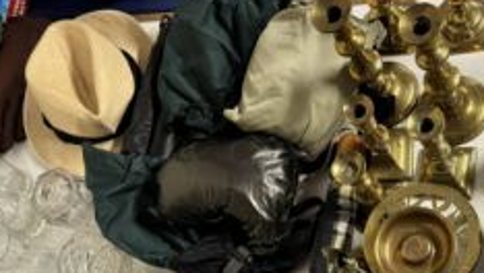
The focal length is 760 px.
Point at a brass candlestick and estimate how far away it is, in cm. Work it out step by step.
Position in the image: (445, 75)
Endpoints: (412, 5), (474, 137)
Apparent size = √((474 − 412)² + (137 − 5)²) = 146 px
Physical size ≈ 18.5 cm
Distance = focal length × physical size ÷ apparent size = 760 × 18.5 ÷ 146 = 96.3 cm
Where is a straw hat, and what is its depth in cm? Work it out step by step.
Position in the image: (83, 87)
Endpoints: (46, 166), (118, 13)
Apparent size = √((118 − 46)² + (166 − 13)²) = 169 px
Physical size ≈ 26.7 cm
Distance = focal length × physical size ÷ apparent size = 760 × 26.7 ÷ 169 = 120.1 cm
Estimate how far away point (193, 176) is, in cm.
103.3
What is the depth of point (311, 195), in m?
1.08
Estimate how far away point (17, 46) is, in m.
1.37
